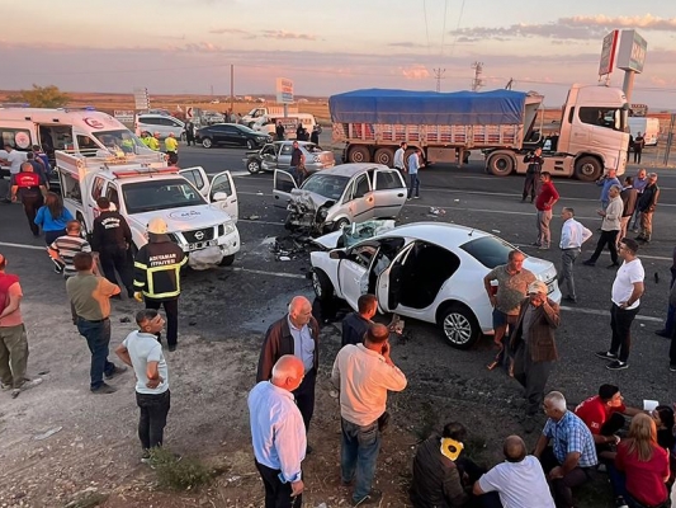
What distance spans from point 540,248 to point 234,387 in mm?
7584

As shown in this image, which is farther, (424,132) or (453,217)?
(424,132)

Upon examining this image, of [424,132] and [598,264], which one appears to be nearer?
[598,264]

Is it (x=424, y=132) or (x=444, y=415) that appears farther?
(x=424, y=132)

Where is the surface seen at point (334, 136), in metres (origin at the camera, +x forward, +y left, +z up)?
(25.07, 0.10, 5.38)

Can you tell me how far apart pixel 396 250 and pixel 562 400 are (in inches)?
137

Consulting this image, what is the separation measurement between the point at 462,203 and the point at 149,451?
12792 millimetres

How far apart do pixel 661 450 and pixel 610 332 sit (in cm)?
381

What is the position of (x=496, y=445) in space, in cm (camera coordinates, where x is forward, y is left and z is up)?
(512, -154, -185)

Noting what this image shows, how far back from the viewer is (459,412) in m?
5.66

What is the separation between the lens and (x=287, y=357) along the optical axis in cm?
365

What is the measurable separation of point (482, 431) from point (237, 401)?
264 cm

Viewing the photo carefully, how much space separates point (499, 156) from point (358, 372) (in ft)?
63.0

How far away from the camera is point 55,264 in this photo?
10.8 m

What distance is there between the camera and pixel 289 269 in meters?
10.4

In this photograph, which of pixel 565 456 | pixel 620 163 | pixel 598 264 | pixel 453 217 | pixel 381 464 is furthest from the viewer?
pixel 620 163

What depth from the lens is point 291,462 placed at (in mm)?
3676

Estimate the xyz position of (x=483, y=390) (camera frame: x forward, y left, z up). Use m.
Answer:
(6.03, -1.67, -1.55)

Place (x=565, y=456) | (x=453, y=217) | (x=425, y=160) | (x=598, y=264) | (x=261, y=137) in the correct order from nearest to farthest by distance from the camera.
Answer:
(x=565, y=456)
(x=598, y=264)
(x=453, y=217)
(x=425, y=160)
(x=261, y=137)

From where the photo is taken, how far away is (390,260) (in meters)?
7.33

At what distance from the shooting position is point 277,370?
3621mm

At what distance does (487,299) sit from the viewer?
6.56m

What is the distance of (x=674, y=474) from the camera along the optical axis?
163 inches
